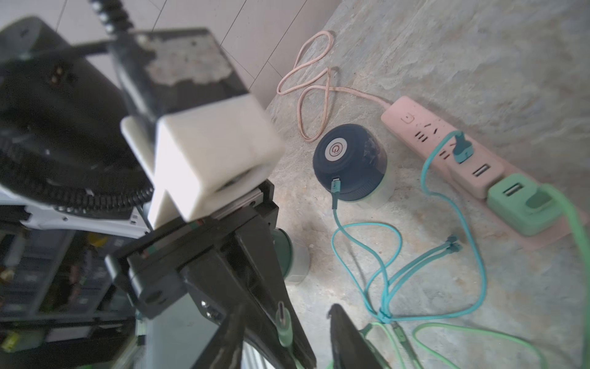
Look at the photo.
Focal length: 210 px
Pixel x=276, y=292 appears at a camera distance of 5.1 inches.
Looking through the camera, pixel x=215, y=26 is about 21.0 inches away.
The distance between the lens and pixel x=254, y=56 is 23.7 inches.
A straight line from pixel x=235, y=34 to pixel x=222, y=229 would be 23.9 inches long.
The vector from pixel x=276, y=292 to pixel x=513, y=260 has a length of 10.0 inches.
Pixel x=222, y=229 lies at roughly 5.3 inches from the camera.
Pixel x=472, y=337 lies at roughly 8.4 inches from the camera.
